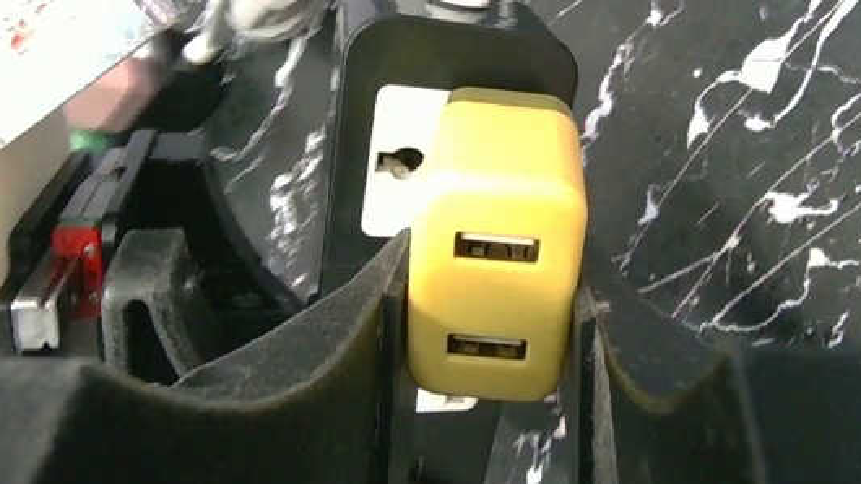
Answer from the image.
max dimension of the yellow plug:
56 millimetres
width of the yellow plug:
27 millimetres
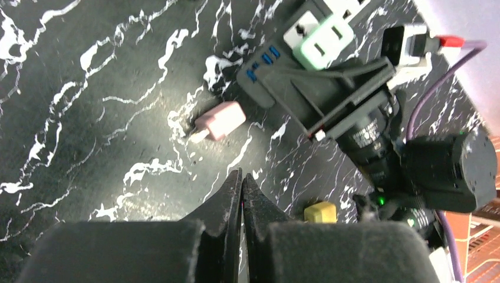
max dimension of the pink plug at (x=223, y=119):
66 millimetres
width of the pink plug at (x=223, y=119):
32 millimetres
